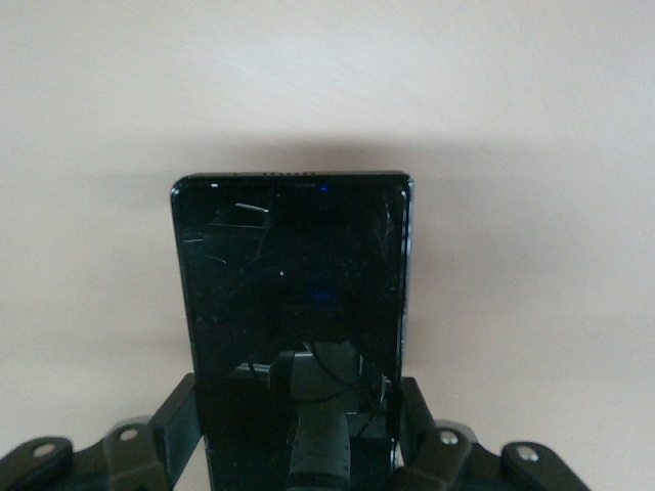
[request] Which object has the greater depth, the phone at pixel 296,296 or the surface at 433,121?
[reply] the surface at 433,121
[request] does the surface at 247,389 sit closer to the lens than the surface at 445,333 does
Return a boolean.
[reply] true
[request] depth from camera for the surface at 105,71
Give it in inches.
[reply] 6.5 inches
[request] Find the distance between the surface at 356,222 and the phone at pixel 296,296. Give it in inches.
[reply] 1.1 inches
